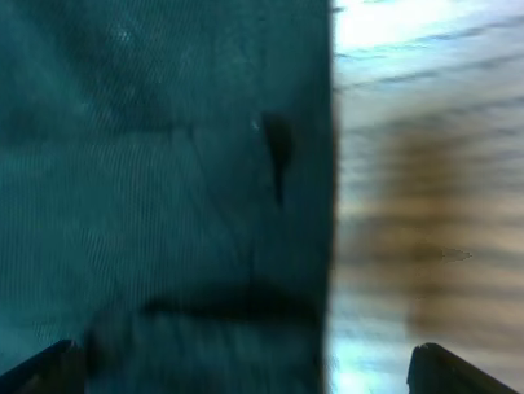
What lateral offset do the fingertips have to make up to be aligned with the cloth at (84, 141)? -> 1.7 in to the left
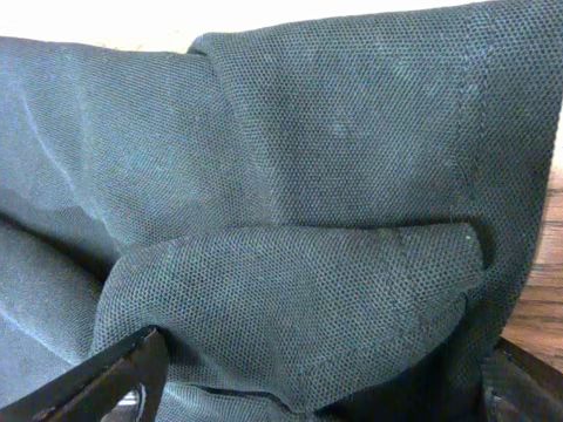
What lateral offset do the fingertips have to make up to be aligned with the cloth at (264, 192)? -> 0.5 in to the left
